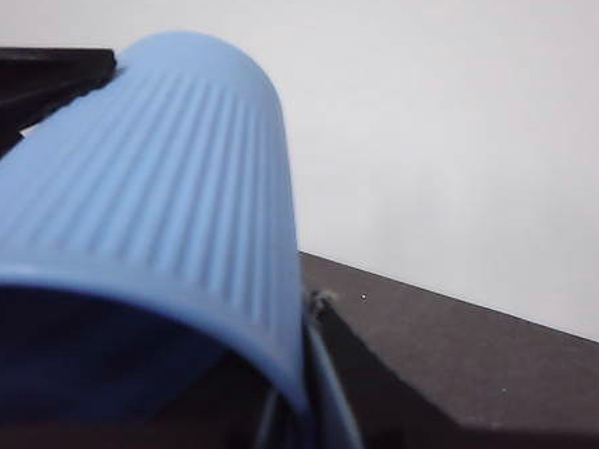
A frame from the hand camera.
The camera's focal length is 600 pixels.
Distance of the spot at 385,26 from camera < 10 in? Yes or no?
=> no
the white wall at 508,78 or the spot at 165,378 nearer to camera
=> the spot at 165,378
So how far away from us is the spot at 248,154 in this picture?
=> 5.0 in
